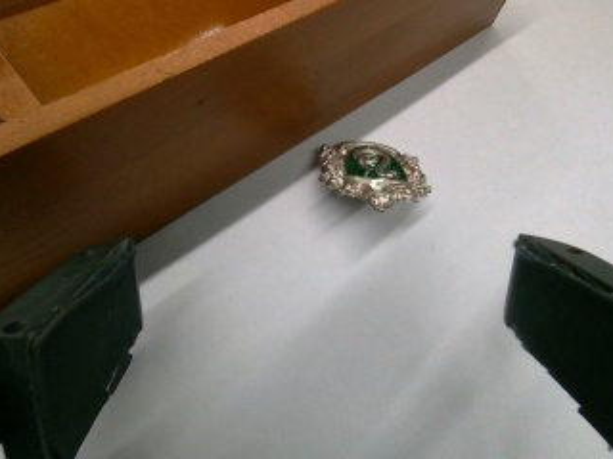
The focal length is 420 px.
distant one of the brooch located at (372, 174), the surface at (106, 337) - The brooch located at (372, 174).
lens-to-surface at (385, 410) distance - 10 centimetres.
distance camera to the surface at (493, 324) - 12 centimetres.
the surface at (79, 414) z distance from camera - 6 centimetres.
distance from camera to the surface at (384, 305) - 12 centimetres.
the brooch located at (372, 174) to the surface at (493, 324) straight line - 5 centimetres.
